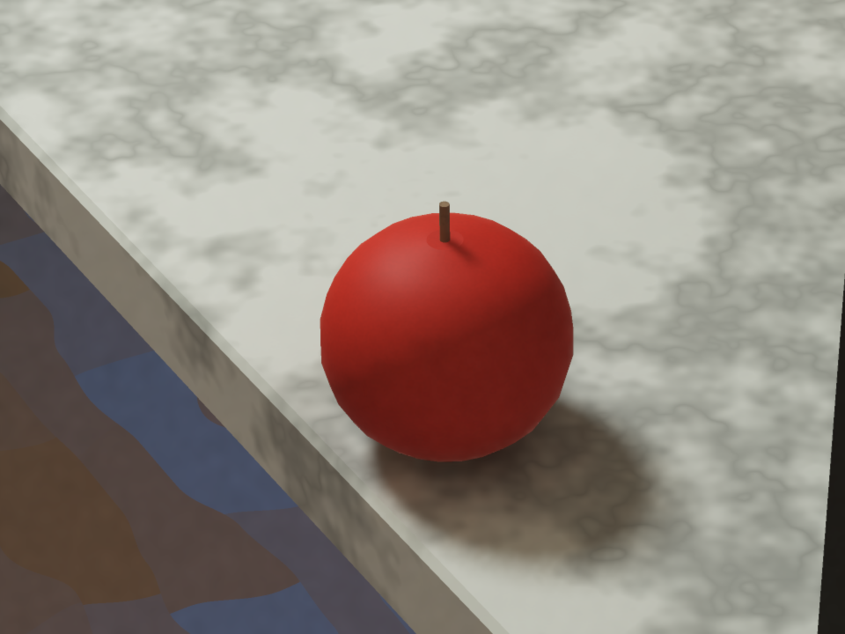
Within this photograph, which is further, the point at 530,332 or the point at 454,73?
the point at 454,73

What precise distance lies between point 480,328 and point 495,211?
0.130m

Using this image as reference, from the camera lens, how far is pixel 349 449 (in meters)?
0.746

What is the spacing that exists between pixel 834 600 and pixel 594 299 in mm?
178

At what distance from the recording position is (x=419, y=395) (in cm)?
70.9

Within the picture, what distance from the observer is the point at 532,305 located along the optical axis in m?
0.714

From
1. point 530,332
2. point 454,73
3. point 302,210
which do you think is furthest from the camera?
point 454,73

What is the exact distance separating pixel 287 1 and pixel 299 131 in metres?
0.077

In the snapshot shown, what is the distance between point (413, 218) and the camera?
73.3 cm

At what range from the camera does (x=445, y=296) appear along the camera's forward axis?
707mm

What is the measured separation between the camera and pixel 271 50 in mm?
906

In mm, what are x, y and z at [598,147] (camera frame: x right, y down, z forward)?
(50, -48, 858)

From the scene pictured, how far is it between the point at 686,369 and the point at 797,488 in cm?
5.4

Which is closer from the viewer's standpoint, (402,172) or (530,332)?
(530,332)

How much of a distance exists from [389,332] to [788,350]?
0.404ft

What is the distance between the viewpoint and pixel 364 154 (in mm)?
858

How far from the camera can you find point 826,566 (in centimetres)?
63.4

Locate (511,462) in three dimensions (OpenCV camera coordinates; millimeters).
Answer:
(22, 36, 741)

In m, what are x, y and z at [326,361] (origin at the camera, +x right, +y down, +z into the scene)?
(-0.023, 0.011, 0.728)

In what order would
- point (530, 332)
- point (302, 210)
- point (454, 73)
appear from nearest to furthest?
point (530, 332)
point (302, 210)
point (454, 73)

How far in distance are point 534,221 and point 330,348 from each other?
0.403 feet

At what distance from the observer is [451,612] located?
2.328ft
